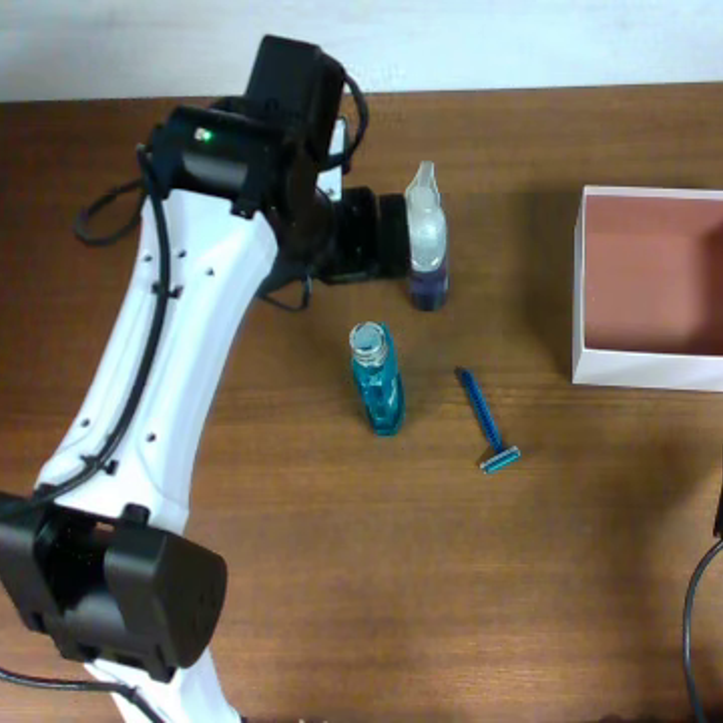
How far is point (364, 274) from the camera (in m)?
0.681
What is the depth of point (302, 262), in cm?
64.9
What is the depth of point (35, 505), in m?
0.436
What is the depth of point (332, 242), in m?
0.656
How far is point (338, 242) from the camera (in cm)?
66.7
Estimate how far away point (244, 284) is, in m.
0.505
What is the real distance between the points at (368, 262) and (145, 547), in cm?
30.4
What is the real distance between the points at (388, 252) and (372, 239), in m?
0.022
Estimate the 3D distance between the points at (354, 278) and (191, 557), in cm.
28.0
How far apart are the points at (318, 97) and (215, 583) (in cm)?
30.8
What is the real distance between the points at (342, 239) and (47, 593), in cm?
32.1
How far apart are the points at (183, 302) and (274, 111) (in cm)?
15.8
